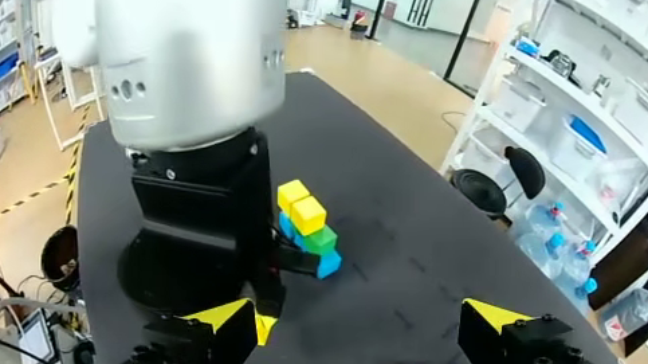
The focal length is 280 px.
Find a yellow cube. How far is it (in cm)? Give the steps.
Pixel: (307, 212)
Endpoints: (301, 200), (316, 230)
Size in pixels = √((316 − 301)² + (230 − 200)²) = 34 px
Physical size ≈ 4.0 cm
Depth = focal length × physical size / size in pixels = 280 × 4.0 / 34 = 32.9 cm
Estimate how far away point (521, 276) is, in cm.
45.5
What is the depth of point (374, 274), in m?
0.392
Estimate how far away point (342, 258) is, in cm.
39.7
